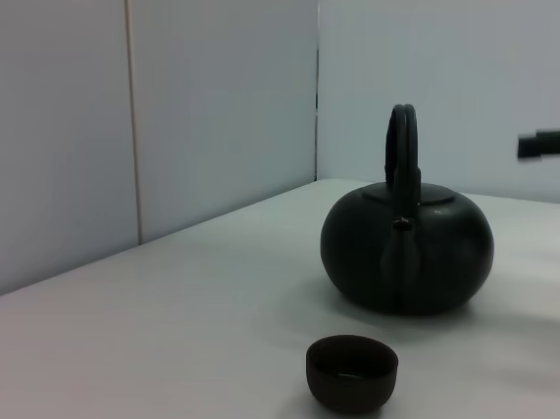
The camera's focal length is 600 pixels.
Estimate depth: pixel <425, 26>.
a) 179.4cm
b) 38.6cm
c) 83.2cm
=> c
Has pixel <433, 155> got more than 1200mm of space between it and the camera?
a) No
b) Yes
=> a
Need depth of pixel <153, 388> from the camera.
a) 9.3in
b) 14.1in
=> b
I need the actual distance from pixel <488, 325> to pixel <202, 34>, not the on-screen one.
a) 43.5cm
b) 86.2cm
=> a
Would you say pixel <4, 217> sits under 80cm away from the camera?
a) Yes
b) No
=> a
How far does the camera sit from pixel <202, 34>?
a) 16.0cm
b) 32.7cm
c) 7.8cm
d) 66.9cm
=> d
